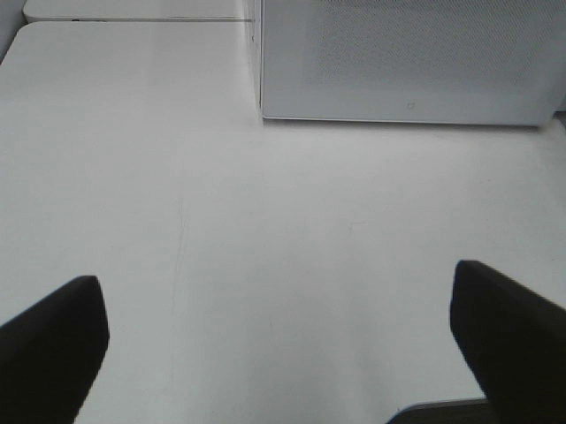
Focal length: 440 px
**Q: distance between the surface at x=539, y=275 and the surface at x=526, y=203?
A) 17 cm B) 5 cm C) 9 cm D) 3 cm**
C

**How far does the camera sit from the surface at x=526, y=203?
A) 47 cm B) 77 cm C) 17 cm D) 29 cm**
A

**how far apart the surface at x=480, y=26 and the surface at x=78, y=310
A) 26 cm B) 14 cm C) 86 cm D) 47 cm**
D

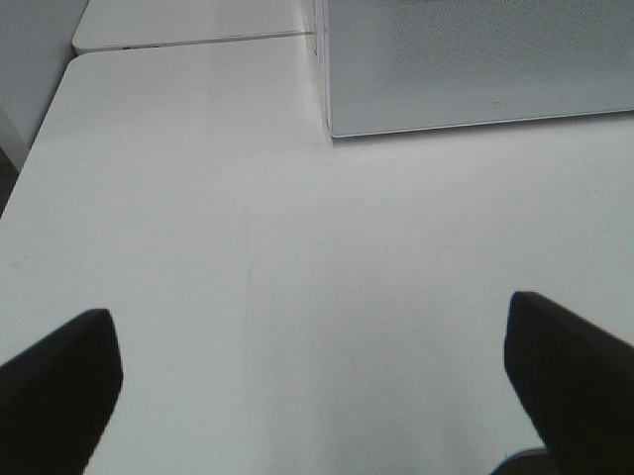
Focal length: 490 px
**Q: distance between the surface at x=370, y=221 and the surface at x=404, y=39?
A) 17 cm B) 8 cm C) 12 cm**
A

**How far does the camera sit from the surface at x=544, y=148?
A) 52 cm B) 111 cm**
A

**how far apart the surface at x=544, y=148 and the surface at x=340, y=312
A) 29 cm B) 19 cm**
A

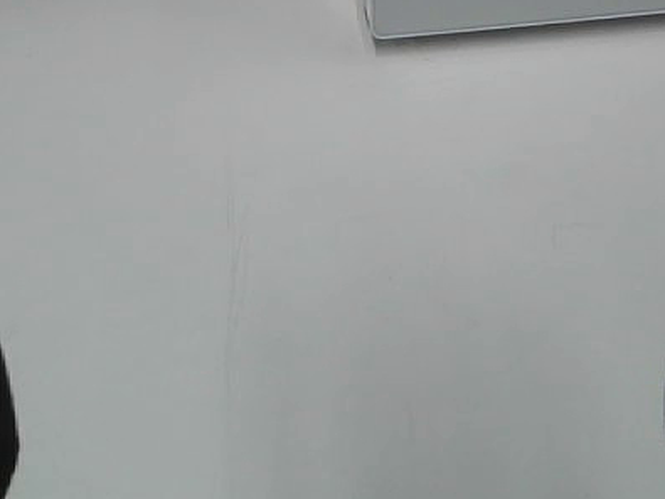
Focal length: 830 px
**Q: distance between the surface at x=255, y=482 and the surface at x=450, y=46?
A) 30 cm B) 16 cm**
A

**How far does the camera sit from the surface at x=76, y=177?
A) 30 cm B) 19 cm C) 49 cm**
C

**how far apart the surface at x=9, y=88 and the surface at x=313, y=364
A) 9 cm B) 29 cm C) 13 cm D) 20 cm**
B

